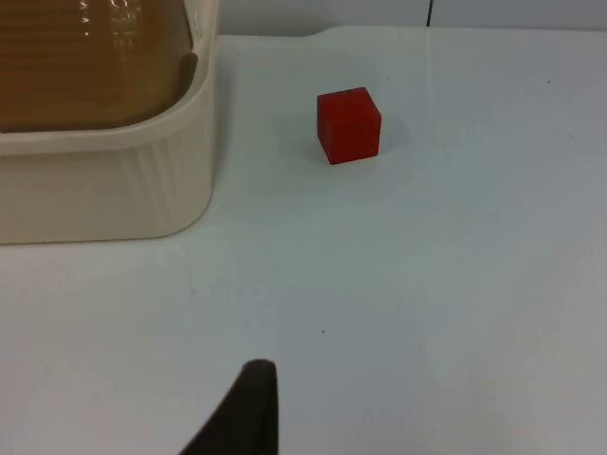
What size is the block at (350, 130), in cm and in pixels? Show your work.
Real span ~ 6.7 cm
Opposite edges: (343, 91), (356, 161)
Span in pixels = sqrt((356 - 343)**2 + (161 - 91)**2) = 71 px
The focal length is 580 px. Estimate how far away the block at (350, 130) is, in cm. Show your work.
Distance = focal length * real span / span in pixels = 580 * 6.7 / 71 = 54.7 cm
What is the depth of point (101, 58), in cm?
38.1
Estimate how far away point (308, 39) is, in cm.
70.6
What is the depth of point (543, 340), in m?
0.427
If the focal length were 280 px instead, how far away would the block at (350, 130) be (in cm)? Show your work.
Distance = focal length * real span / span in pixels = 280 * 6.7 / 71 = 26.4 cm
